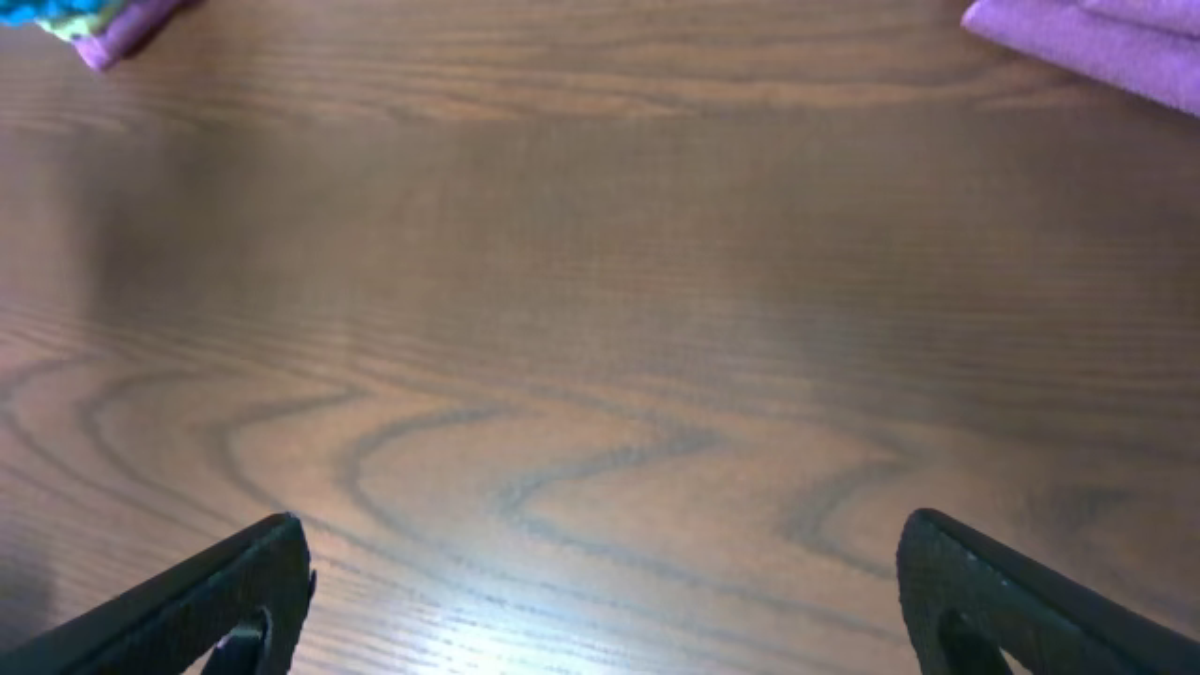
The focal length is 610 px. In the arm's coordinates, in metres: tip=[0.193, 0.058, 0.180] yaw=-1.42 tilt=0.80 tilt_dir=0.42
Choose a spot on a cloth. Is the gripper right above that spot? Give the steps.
Cloth: pixel (1135, 57)
Going straight down, the gripper lands at: (712, 552)
Error right in the picture ≈ 0.198 m
Error up in the picture ≈ 0.206 m
Picture right, in the arm's axes = (cos(yaw), sin(yaw)) = (cos(-1.42), sin(-1.42)) = (0.150, -0.989)
Picture up, in the arm's axes = (-sin(yaw), cos(yaw)) = (0.989, 0.150)
Move = error right × picture right + error up × picture up = 0.198 × (0.150, -0.989) + 0.206 × (0.989, 0.150) = (0.233, -0.165) m
Target = tip + move = (0.193, 0.058) + (0.233, -0.165) = (0.426, -0.107) m
Length of the move = √(0.233² + (-0.165)²) = 0.286 m
Lined up (within 0.02 m)? 0.286 ≥ 0.02, so no
